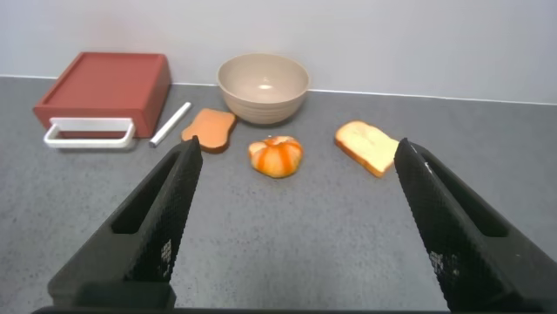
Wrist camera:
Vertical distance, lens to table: 41.4 centimetres.
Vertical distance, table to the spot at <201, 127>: 2.2 centimetres.
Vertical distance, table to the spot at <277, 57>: 9.4 centimetres.
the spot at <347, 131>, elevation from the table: 1.9 centimetres.
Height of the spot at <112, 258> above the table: 34.6 centimetres.
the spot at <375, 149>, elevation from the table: 1.9 centimetres.
